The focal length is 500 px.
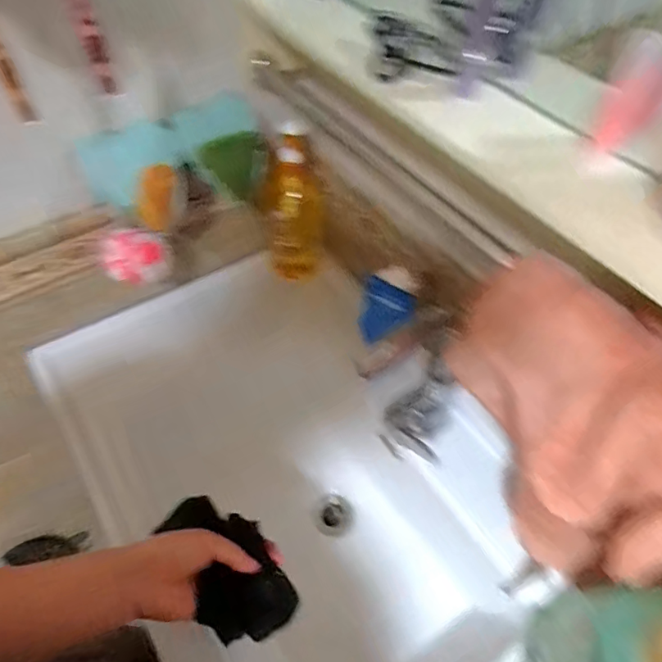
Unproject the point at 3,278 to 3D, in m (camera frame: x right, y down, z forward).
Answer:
(-0.412, -0.066, 0.631)

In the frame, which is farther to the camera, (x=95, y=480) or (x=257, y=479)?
(x=257, y=479)

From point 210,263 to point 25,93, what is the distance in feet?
1.316

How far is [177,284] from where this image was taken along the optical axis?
0.812 metres

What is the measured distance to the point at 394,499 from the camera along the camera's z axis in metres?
0.760

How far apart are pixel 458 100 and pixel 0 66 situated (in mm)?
392

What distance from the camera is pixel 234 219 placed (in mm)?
762

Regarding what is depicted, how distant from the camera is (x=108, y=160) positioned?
0.646 m

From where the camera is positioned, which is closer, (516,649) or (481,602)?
(516,649)

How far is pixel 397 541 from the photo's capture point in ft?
2.490

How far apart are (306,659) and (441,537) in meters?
0.262

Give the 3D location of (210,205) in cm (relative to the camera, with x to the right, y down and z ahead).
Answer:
(-17.4, -18.3, 72.8)

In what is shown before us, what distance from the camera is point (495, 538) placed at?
2.391 feet

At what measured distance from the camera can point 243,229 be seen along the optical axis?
2.571 feet

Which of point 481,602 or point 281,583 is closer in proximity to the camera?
point 281,583

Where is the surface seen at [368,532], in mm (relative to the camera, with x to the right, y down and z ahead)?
(56, 306, 760)

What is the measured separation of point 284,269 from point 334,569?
1.571 feet

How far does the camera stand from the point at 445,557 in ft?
2.440

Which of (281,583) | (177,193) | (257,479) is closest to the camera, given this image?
(281,583)

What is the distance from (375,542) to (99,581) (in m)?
0.446

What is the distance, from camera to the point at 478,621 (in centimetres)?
70.3

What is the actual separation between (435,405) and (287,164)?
0.378 metres

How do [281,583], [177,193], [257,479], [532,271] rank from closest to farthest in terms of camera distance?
[532,271] → [281,583] → [177,193] → [257,479]
